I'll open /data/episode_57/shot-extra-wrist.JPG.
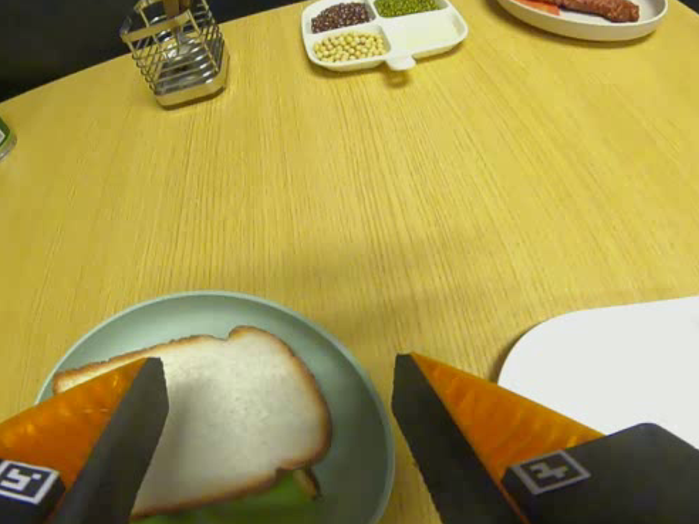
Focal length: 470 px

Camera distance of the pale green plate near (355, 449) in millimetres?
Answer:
It's 196 mm away.
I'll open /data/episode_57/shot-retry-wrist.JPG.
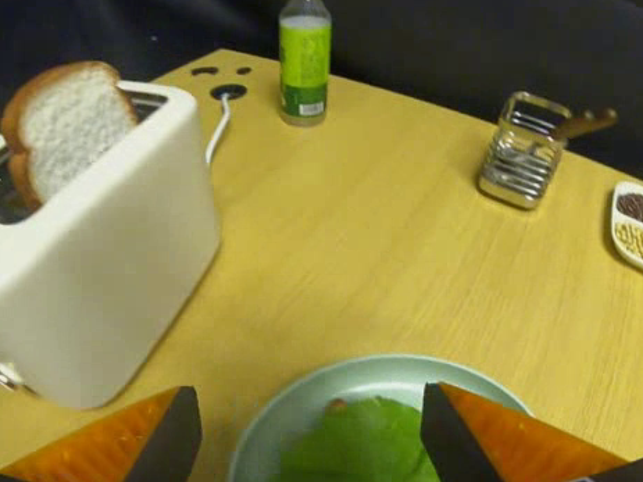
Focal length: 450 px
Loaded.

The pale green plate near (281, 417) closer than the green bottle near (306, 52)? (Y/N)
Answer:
Y
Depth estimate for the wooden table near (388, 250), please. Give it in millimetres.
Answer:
413 mm.
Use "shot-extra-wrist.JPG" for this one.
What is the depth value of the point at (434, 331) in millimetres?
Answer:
Somewhere near 251 mm.
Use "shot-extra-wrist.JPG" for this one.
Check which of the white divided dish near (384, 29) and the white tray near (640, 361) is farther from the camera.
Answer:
The white divided dish.
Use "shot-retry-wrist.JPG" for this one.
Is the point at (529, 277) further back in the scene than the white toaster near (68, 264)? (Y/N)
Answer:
Y
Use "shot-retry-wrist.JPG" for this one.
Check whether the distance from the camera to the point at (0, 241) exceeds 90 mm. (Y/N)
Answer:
Y
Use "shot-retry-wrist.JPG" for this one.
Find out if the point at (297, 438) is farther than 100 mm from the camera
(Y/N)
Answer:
Y
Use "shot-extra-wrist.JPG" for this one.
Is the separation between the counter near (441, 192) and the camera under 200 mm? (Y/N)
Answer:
N
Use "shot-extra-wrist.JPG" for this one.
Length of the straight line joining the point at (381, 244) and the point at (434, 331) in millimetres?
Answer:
I'd say 72 mm.
